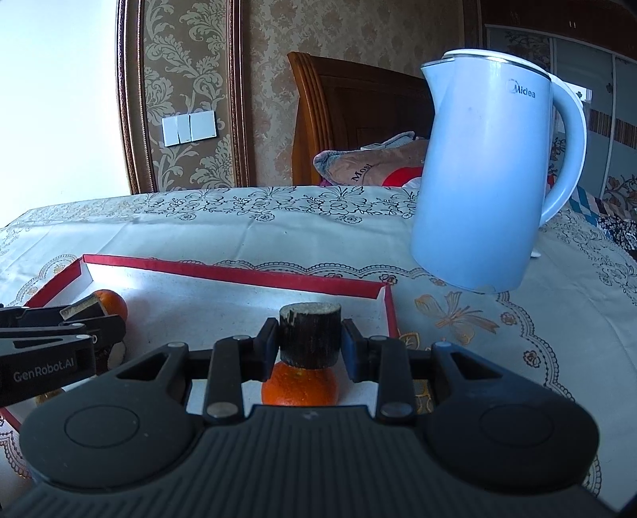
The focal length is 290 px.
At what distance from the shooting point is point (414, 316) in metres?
0.23

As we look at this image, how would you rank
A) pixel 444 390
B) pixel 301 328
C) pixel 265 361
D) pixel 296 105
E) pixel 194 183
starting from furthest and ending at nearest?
1. pixel 296 105
2. pixel 194 183
3. pixel 301 328
4. pixel 265 361
5. pixel 444 390

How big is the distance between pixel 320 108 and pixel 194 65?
49.5cm

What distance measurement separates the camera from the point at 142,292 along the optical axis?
0.840 feet

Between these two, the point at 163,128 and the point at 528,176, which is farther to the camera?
the point at 163,128

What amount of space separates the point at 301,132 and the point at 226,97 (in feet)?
1.10

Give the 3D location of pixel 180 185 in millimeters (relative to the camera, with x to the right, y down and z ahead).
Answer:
(-407, -211, 864)

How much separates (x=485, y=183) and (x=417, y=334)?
147mm

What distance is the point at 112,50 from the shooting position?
0.54 metres

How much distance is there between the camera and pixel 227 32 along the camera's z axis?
2.437ft

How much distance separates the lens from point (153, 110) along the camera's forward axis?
0.71 meters

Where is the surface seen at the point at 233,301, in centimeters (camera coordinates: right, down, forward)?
(-6.4, 4.2, 24.5)

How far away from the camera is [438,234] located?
0.913 feet

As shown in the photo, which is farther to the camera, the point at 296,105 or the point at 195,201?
the point at 296,105

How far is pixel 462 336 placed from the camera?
210 mm

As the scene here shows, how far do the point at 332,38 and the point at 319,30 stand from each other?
8.5 centimetres

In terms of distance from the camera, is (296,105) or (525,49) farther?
(525,49)

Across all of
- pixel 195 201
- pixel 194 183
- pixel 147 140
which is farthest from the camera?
pixel 194 183

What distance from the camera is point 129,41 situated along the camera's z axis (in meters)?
0.55

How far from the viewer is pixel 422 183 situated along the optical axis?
0.989 feet

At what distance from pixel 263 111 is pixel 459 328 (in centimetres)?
102.9

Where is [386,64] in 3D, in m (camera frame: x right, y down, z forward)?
(0.422, -1.026, 1.358)

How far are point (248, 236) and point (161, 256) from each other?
111mm
